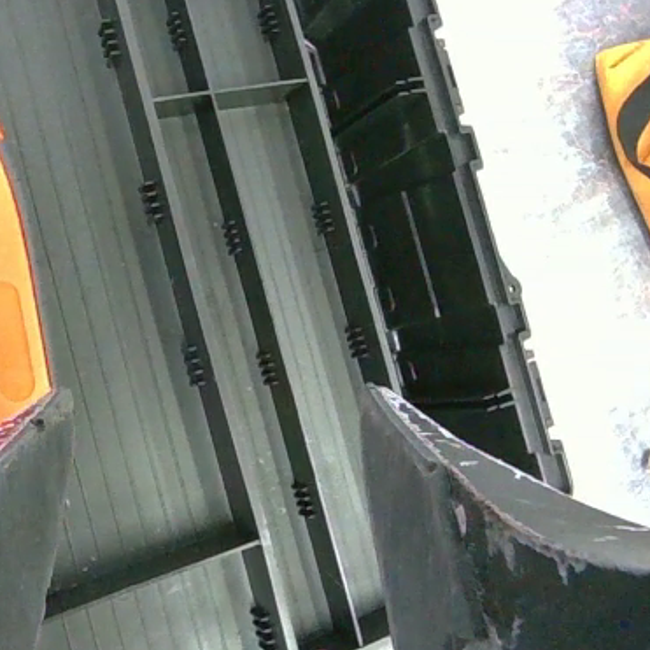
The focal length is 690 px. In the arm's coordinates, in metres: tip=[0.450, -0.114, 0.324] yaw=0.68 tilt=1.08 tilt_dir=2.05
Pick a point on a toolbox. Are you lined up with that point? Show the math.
Toolbox: pixel (242, 155)
Where the gripper would land if it went straight down: (97, 420)
Error right in the image ≈ 0.081 m
Error up in the image ≈ 0.139 m
Image right, in the arm's axes = (cos(yaw), sin(yaw)) = (cos(0.68), sin(0.68)) = (0.778, 0.629)
Image up, in the arm's axes = (-sin(yaw), cos(yaw)) = (-0.629, 0.778)
Move = error right × image right + error up × image up = 0.081 × (0.778, 0.629) + 0.139 × (-0.629, 0.778) = (-0.024, 0.159) m
Target = tip + move = (0.450, -0.114) + (-0.024, 0.159) = (0.426, 0.045) m
Distance to move = √((-0.024)² + 0.159²) = 0.161 m
Lined up (within 0.02 m)? 0.161 ≥ 0.02, so no
